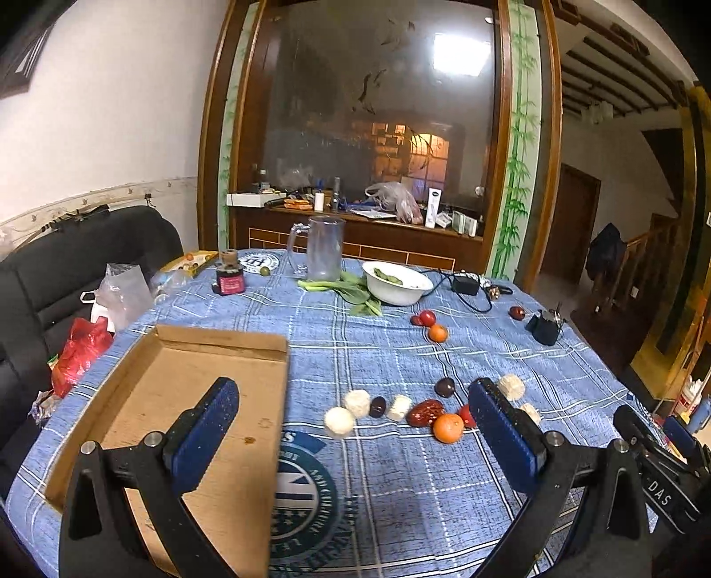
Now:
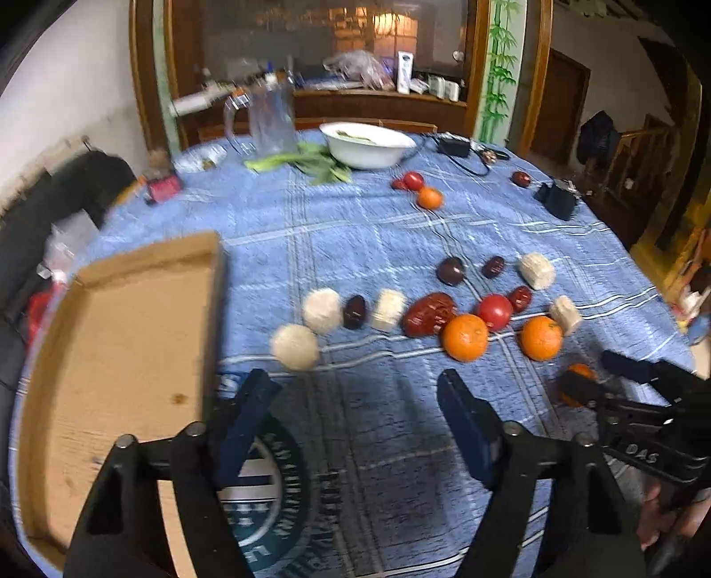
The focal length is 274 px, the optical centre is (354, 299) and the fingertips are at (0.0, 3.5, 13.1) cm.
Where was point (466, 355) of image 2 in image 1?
[447, 438]
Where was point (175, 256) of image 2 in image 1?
[251, 346]
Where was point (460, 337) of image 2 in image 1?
[444, 426]
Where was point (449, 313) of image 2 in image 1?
[439, 412]
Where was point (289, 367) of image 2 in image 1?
[334, 432]
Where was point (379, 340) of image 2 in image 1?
[391, 425]
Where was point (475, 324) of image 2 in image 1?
[455, 419]
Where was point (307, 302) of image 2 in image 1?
[347, 396]
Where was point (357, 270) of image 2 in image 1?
[380, 381]
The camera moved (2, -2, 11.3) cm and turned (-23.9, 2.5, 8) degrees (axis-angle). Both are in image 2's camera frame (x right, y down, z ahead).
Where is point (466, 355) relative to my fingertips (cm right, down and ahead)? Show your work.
Match in image 1: (447, 438)
Lens distortion: too large to triangulate
Estimated depth ≈ 17.2 cm
Right of the camera ≈ 7.6 cm
Down from the camera ≈ 3.8 cm
Offset = (right, down, depth) - fingertips = (7.6, 3.8, 17.2) - (0.0, 3.5, 13.1) = (7.6, 0.3, 4.1) cm
Is that point where the fingertips would close? no
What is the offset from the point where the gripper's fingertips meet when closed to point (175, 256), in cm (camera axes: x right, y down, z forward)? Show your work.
Match in image 1: (251, 346)
Lens distortion: too large to triangulate
Estimated depth ≈ 22.0 cm
Right of the camera ≈ -17.2 cm
Down from the camera ≈ -4.2 cm
Offset = (right, down, depth) - fingertips = (-17.2, -4.2, 22.0) - (0.0, 3.5, 13.1) = (-17.2, -7.7, 8.9) cm
Is that point where the fingertips would close? no
